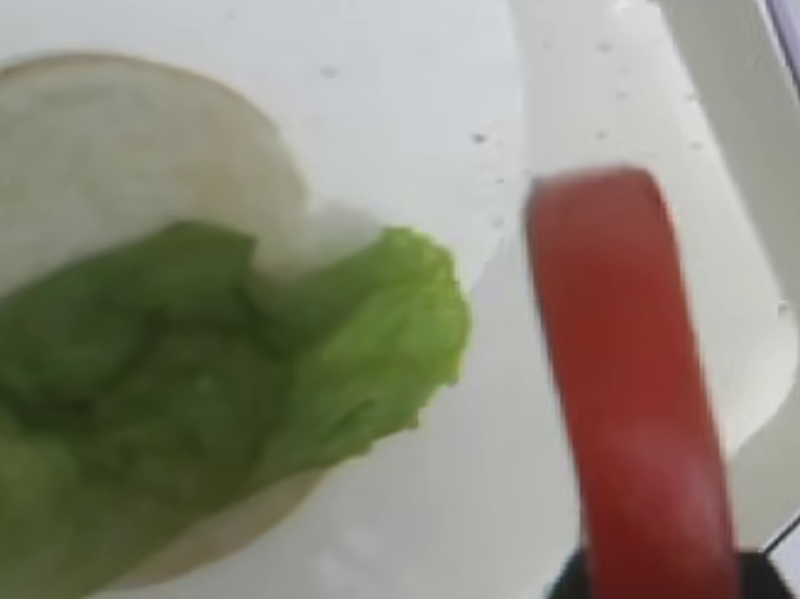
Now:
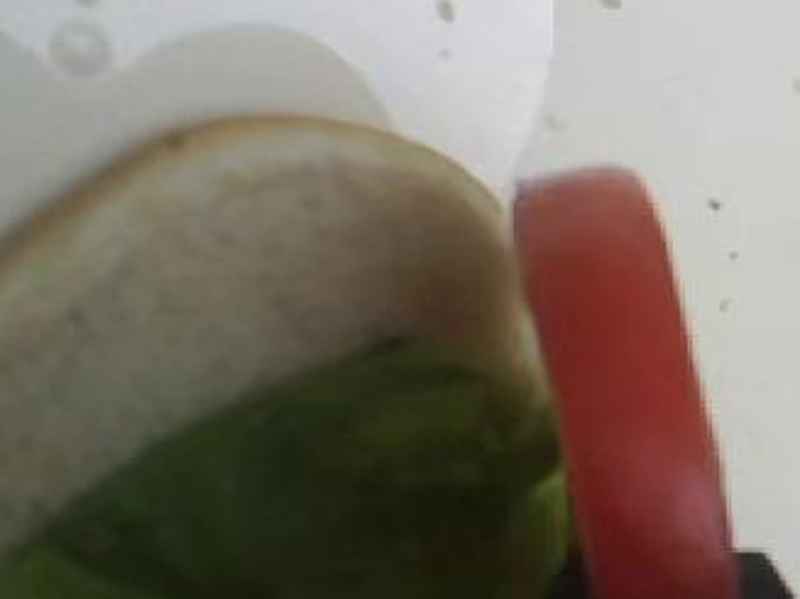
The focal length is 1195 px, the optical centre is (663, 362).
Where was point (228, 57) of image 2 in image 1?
[50, 14]
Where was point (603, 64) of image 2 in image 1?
[363, 22]
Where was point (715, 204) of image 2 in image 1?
[478, 136]
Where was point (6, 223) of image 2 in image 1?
out of view
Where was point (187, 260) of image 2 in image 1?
[16, 157]
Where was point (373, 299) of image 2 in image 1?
[170, 192]
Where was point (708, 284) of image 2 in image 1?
[481, 204]
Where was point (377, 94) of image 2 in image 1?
[173, 43]
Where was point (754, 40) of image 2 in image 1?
[495, 4]
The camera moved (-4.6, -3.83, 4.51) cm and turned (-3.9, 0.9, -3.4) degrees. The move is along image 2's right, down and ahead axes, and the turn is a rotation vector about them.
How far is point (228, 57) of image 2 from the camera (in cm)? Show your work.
Same point in image 1: (50, 14)
Lens distortion: small
Without the rotation = (50, 14) rotated by (3.9, -0.9, 3.4) degrees = (36, -117)
Parallax in x = 36 − 228 = -192 px
Pixels from centre = 36 − 663 = -627 px
Depth = (focal length × move right − pixels from centre × move ahead) ÷ parallax = (1195 × (-4.6) − (-627) × 4.51) ÷ (-192) = (-5497 − (-2827.77)) ÷ (-192) = -2669.23 ÷ (-192) = 13.9 cm
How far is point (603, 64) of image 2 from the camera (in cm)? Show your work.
Same point in image 1: (363, 22)
Lens distortion: small
Without the rotation = (363, 22) rotated by (3.9, -0.9, 3.4) degrees = (360, -88)
Parallax in x = 360 − 603 = -243 px
Pixels from centre = 360 − 663 = -303 px
Depth = (focal length × move right − pixels from centre × move ahead) ÷ parallax = (1195 × (-4.6) − (-303) × 4.51) ÷ (-243) = (-5497 − (-1366.53)) ÷ (-243) = -4130.47 ÷ (-243) = 17.0 cm
